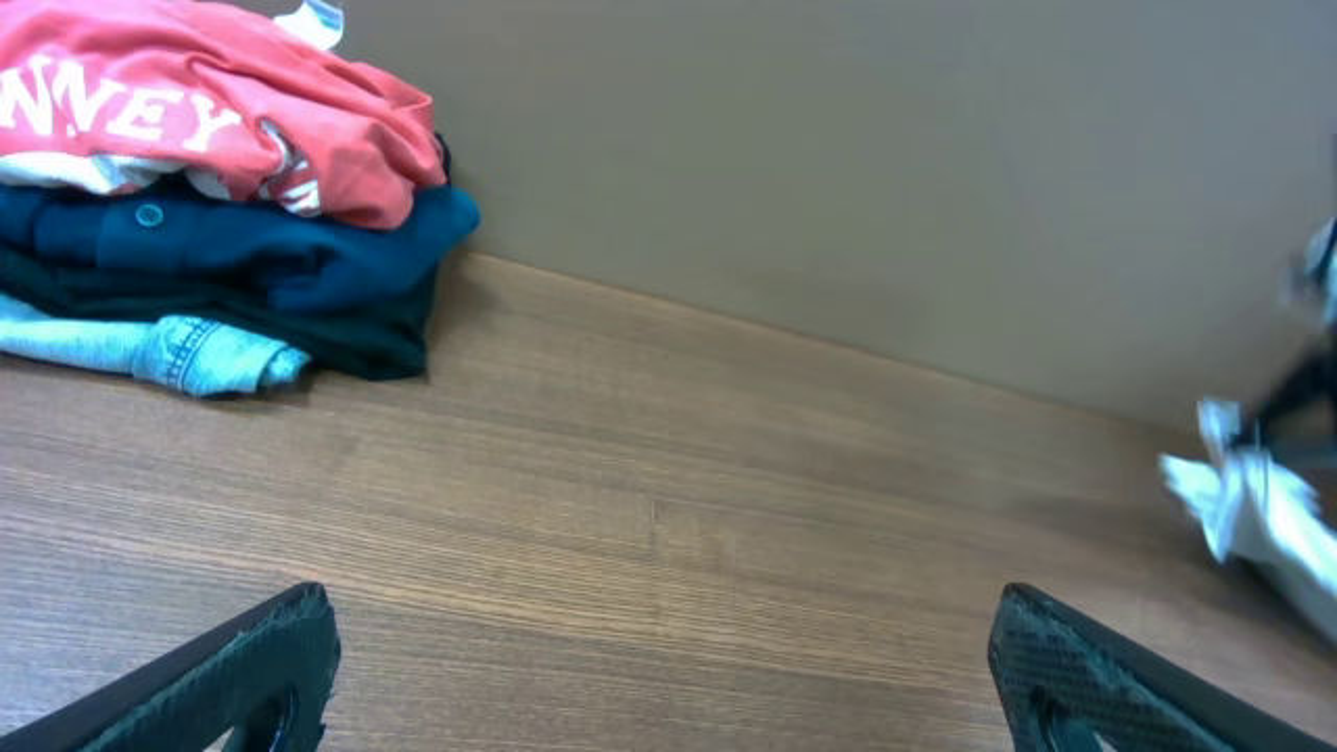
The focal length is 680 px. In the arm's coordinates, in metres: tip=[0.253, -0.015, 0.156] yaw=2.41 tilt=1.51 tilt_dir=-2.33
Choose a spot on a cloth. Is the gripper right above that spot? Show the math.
Cloth: at (155, 86)
Going straight down, the gripper lands: below the image
Offset right in the image ≈ -0.262 m
Offset up in the image ≈ 0.307 m
Image right, in the arm's axes = (cos(yaw), sin(yaw)) = (cos(2.41), sin(2.41)) = (-0.744, 0.668)
Image up, in the arm's axes = (-sin(yaw), cos(yaw)) = (-0.668, -0.744)
Move = offset right × image right + offset up × image up = -0.262 × (-0.744, 0.668) + 0.307 × (-0.668, -0.744) = (-0.010, -0.403) m
New position = tip + move = (0.253, -0.015) + (-0.010, -0.403) = (0.243, -0.418) m
Distance to move = √((-0.010)² + (-0.403)²) = 0.403 m
Lined up (within 0.02 m)? 0.403 ≥ 0.02, so no
